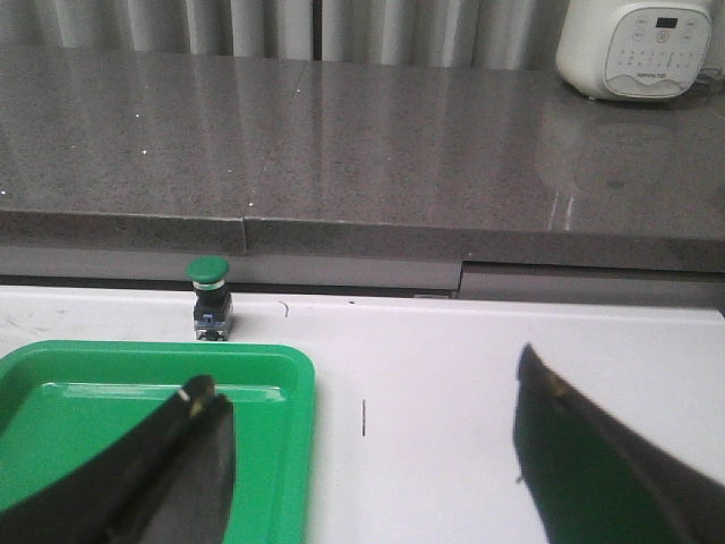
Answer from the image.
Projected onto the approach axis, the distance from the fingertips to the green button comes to 375 mm.
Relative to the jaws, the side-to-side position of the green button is 144 mm to the left.
